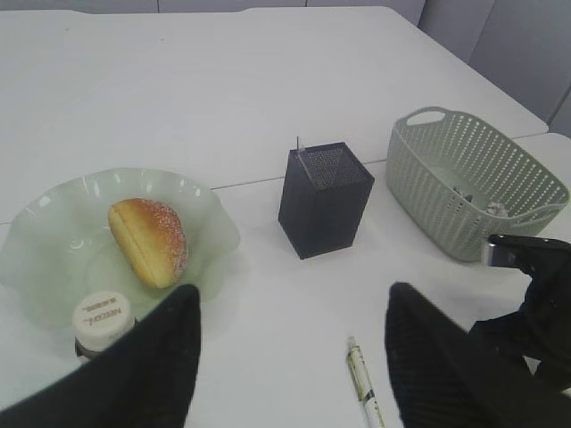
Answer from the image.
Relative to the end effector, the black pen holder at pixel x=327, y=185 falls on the right.
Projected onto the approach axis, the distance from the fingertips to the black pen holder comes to 12.7 in.
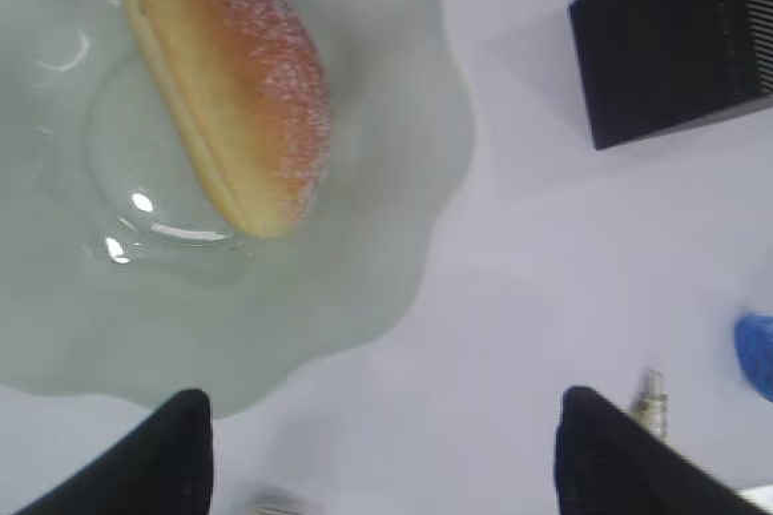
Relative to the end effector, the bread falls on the left.
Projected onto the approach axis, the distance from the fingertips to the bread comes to 5.4 in.
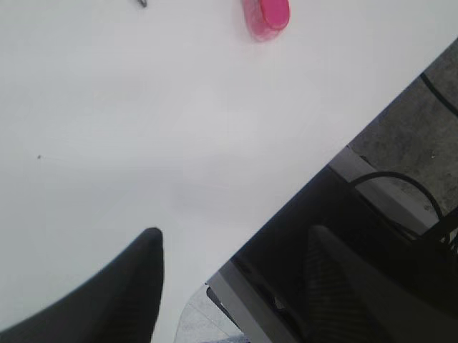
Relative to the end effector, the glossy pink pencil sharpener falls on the right.
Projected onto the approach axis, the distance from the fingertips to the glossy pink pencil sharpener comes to 5.0 in.
